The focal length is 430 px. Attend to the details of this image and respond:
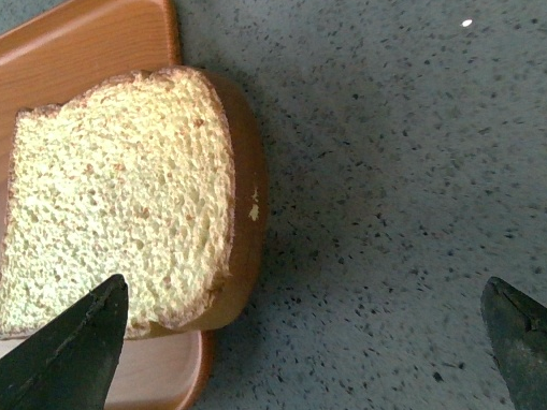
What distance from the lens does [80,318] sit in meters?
0.082

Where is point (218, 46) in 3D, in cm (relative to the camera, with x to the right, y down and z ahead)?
(-2.6, -7.6, 20.4)

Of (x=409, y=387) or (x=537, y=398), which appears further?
(x=409, y=387)

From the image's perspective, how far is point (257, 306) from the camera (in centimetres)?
17.6

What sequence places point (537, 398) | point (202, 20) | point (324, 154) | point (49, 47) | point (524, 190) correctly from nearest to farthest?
point (537, 398) → point (524, 190) → point (324, 154) → point (202, 20) → point (49, 47)

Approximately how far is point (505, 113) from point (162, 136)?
0.127 metres

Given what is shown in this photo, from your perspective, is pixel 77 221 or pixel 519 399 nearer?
pixel 519 399

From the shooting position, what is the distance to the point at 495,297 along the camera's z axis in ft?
0.316

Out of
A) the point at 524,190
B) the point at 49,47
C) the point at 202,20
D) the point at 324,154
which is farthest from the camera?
the point at 49,47

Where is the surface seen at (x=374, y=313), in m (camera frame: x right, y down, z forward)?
(0.037, 0.040, 0.158)

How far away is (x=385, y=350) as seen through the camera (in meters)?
0.155

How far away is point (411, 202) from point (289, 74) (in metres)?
0.077

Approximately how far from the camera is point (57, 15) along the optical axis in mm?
238

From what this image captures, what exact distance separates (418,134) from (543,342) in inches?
3.83

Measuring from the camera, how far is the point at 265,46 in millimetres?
194

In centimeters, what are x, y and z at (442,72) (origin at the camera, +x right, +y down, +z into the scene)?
(6.5, -5.1, 16.3)

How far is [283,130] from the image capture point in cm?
18.4

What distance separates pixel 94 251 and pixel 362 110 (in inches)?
4.89

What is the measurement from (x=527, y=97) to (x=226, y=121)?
107mm

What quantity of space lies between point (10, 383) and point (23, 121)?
0.614 ft

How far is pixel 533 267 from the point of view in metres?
0.142

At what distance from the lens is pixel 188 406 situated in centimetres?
16.6
